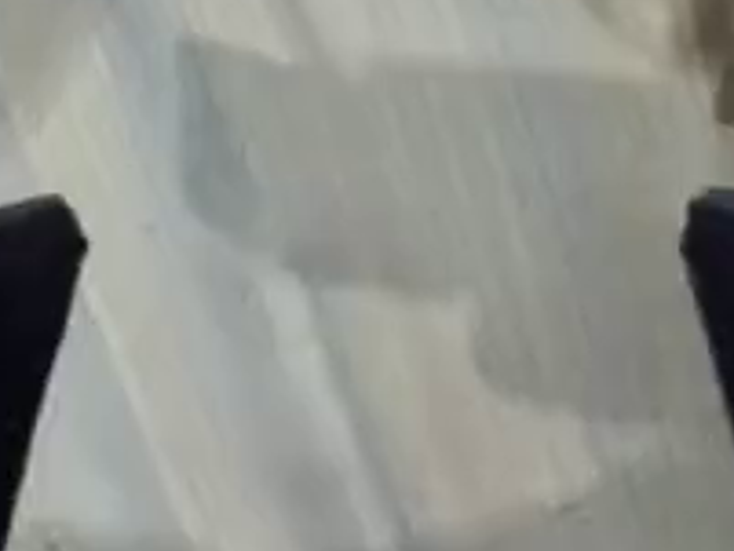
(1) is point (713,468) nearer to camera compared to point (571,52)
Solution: No
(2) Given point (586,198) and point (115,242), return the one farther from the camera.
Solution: point (115,242)
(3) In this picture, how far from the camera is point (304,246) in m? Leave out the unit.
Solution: 0.271
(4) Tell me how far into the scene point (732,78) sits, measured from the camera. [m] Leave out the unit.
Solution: 0.217
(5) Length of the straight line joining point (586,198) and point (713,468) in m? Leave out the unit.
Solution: 0.062
